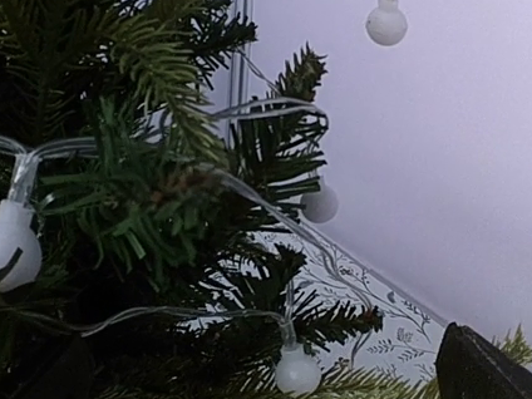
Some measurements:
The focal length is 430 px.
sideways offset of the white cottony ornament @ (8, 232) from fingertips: 49 millimetres to the left
